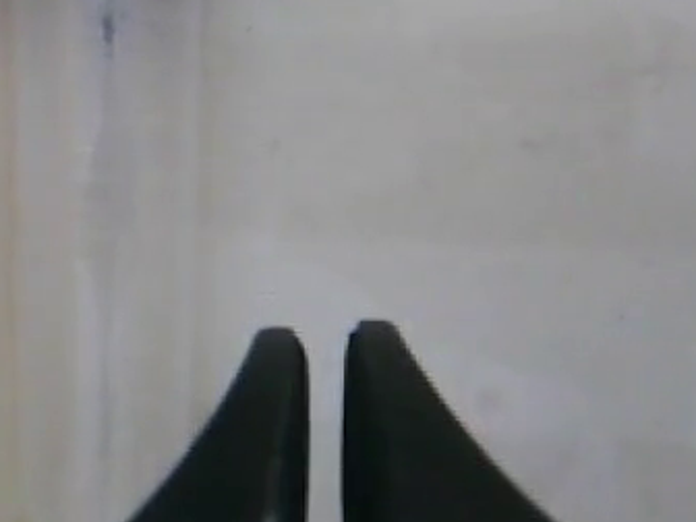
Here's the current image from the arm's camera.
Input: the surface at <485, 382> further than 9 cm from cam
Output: yes
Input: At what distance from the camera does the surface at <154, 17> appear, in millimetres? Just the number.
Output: 171
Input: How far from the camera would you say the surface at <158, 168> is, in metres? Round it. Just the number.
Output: 0.18
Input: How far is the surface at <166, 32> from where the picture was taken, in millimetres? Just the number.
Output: 172
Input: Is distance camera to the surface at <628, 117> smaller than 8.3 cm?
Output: no
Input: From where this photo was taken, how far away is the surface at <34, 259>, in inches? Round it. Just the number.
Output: 7
